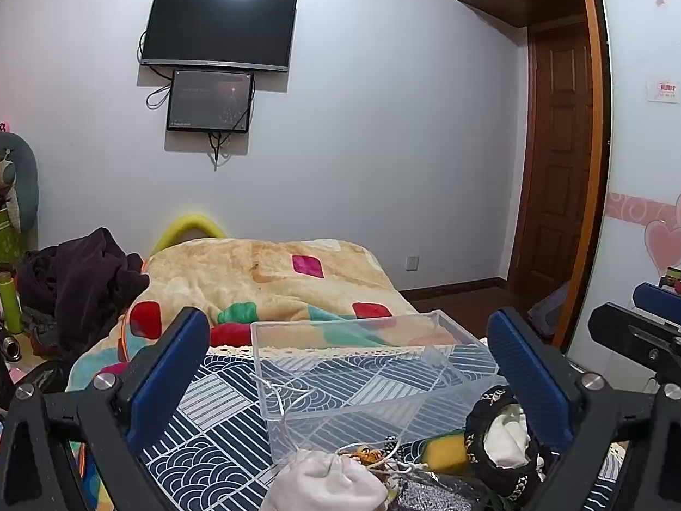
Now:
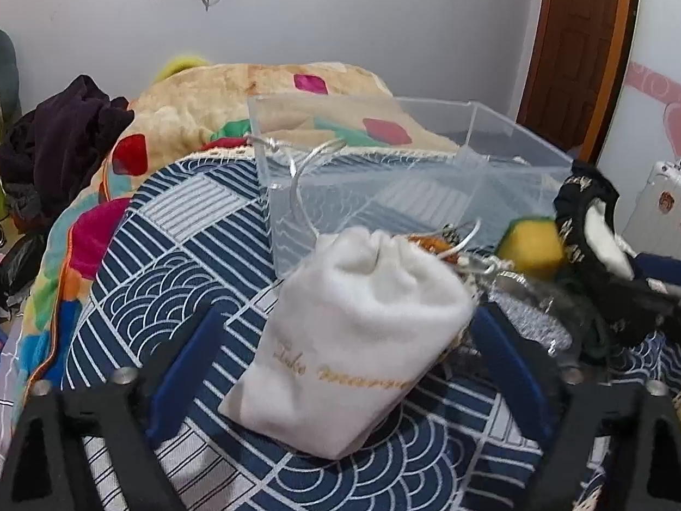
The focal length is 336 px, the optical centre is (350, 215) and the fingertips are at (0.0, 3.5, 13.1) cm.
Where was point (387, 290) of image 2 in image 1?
[333, 486]
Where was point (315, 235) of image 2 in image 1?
[297, 443]
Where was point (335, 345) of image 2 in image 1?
out of view
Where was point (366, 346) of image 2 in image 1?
out of view
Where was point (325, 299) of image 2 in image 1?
[297, 491]
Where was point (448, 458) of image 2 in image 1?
out of view
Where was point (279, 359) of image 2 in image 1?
out of view
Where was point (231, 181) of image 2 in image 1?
[238, 381]
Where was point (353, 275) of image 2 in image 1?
[314, 478]
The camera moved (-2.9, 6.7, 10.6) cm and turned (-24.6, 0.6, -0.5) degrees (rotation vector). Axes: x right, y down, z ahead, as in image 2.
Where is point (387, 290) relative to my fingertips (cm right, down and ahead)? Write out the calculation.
Match in image 1: (333, 486)
Lens distortion: too large to triangulate
Depth by eye ≈ 12.5 cm
Right of the camera = (x - centre x) * depth / focal length = (387 - 350) * 12.5 / 336 = 1.4 cm
Down from the camera = (y - centre y) * depth / focal length = (290 - 215) * 12.5 / 336 = 2.8 cm
From the fingertips = (right, down, depth) - fingertips = (1.4, 2.8, 12.5) - (0.0, 3.5, 13.1) = (1.4, -0.7, -0.6) cm
Is that point where the fingertips would close? yes
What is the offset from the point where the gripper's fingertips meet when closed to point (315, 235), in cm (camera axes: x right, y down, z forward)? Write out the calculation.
Match in image 1: (297, 443)
Lens distortion: too large to triangulate
Depth by eye ≈ 18.5 cm
Right of the camera = (x - centre x) * depth / focal length = (315 - 350) * 18.5 / 336 = -1.9 cm
Down from the camera = (y - centre y) * depth / focal length = (235 - 215) * 18.5 / 336 = 1.1 cm
From the fingertips = (right, down, depth) - fingertips = (-1.9, 1.1, 18.5) - (0.0, 3.5, 13.1) = (-1.9, -2.4, 5.4) cm
Is that point where the fingertips would close? no
